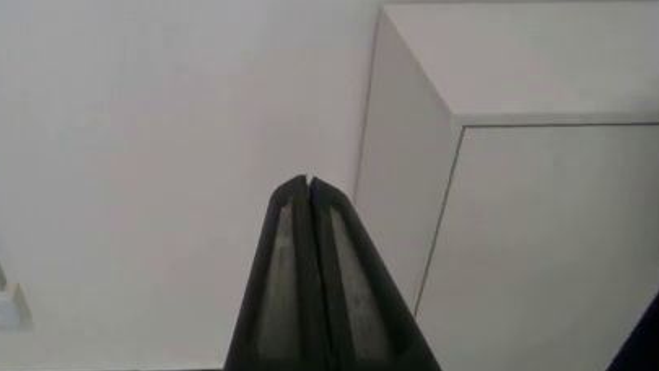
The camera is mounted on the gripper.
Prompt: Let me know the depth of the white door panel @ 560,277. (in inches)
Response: 19.2

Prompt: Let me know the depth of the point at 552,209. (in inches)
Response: 17.1

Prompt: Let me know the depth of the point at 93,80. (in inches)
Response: 23.5

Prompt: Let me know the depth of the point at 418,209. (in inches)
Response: 18.2

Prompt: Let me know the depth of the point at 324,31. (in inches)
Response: 24.0

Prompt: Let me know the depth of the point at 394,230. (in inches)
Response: 21.1

